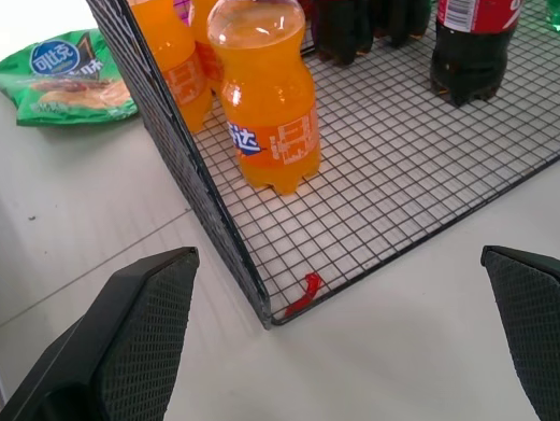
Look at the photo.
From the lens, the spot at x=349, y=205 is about 11 in away.
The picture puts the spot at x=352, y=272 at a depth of 10 in.
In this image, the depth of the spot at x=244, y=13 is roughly 9 in.
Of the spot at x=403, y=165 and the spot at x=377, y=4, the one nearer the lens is the spot at x=403, y=165.
